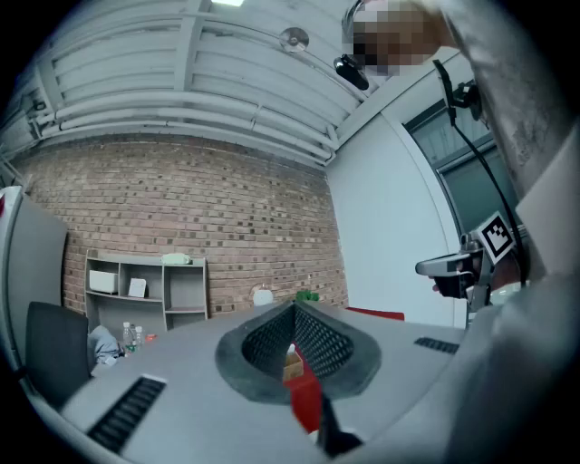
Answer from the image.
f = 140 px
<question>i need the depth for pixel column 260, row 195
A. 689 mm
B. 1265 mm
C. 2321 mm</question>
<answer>B</answer>
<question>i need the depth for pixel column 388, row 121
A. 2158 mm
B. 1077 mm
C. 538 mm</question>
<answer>B</answer>
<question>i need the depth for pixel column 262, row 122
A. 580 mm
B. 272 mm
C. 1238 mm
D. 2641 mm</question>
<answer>C</answer>
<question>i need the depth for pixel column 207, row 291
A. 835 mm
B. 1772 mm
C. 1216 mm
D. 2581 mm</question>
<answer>A</answer>
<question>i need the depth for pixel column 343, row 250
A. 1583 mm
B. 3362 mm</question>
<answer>A</answer>
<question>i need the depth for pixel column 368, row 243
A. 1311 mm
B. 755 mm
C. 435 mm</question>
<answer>A</answer>
